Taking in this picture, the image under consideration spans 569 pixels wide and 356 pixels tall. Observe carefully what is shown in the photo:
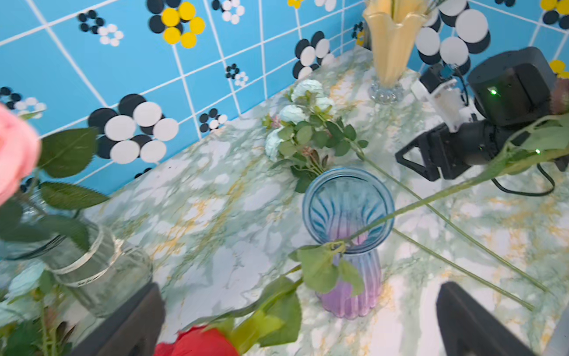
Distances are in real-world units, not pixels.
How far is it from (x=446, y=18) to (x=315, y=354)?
30.93 inches

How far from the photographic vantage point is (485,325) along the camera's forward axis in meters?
0.074

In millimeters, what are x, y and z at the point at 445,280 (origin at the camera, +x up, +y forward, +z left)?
(-149, 487, -257)

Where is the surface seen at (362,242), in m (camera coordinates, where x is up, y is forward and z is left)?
(-0.060, 0.318, -0.083)

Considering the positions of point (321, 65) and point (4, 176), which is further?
point (321, 65)

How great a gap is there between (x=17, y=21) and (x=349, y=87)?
27.48 inches

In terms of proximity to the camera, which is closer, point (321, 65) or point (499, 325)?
point (499, 325)

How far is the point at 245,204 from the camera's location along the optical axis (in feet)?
2.040

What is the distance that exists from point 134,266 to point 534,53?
60.0 cm

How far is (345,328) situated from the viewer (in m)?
0.472

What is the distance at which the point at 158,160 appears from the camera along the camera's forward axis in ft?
2.388

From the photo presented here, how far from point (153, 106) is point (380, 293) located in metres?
0.563

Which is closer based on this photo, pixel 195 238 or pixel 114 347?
pixel 114 347

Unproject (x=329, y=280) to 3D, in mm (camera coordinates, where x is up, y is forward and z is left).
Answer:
(-70, 235, -35)

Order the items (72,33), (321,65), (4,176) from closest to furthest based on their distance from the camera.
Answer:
(4,176) → (72,33) → (321,65)

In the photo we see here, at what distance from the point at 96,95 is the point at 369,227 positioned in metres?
0.546

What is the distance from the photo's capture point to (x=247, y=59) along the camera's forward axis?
71.3cm

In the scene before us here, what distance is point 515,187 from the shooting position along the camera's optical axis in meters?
0.560

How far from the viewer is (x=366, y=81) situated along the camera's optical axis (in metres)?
0.805

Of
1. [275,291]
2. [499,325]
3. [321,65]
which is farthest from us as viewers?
[321,65]

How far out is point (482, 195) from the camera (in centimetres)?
56.0

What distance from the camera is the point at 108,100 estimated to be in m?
0.577

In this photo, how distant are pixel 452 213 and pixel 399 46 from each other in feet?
1.125
